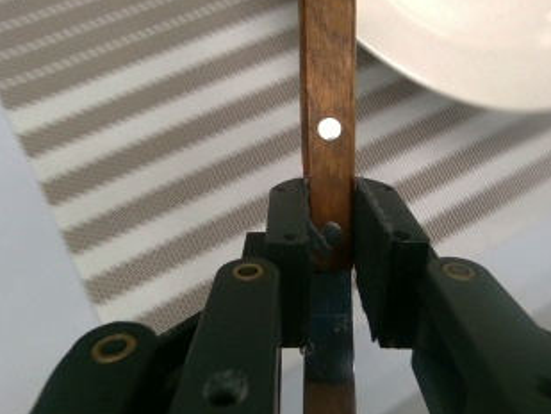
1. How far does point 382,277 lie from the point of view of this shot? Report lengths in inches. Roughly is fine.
~3 in
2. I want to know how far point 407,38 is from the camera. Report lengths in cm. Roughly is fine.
~16 cm
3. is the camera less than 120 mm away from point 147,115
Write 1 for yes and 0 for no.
0
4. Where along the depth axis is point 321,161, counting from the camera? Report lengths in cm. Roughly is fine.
~10 cm
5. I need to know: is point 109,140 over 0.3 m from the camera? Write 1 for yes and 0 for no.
0
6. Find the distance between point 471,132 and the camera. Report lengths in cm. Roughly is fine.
~19 cm
